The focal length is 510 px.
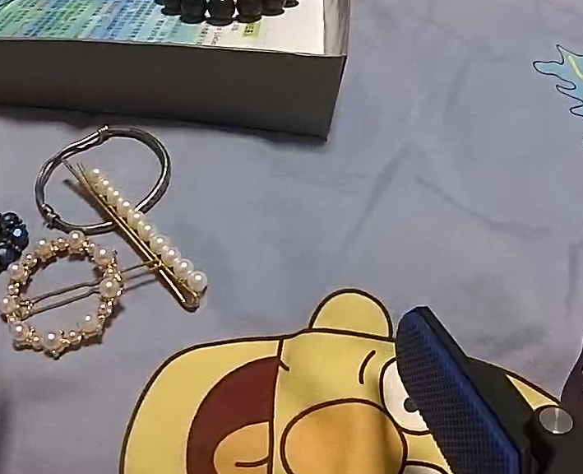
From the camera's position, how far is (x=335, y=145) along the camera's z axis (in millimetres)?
192

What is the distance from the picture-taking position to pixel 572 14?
1.079ft

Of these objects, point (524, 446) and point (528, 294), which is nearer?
point (524, 446)

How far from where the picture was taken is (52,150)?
0.573ft

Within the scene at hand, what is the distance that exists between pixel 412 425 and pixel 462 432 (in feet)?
0.155

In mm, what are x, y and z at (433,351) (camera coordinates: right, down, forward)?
(30, 24, 101)

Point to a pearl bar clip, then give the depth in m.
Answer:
(145, 233), 0.150 m

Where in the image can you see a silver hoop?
[103,178]

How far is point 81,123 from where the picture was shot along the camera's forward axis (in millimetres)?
184

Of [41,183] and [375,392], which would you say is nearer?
[375,392]

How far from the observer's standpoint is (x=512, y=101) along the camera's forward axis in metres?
0.233

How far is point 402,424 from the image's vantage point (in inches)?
5.12

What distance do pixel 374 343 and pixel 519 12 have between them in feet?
0.940

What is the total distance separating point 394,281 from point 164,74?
10.7 cm

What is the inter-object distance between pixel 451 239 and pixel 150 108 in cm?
12.1

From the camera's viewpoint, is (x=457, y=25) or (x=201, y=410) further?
(x=457, y=25)

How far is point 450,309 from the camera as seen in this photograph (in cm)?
15.0

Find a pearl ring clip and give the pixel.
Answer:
(63, 292)

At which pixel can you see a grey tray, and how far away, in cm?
(63, 86), 17.7 cm

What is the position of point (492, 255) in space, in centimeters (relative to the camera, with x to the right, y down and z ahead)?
(7.0, 0.8, 16.5)

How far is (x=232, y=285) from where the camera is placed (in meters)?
0.147
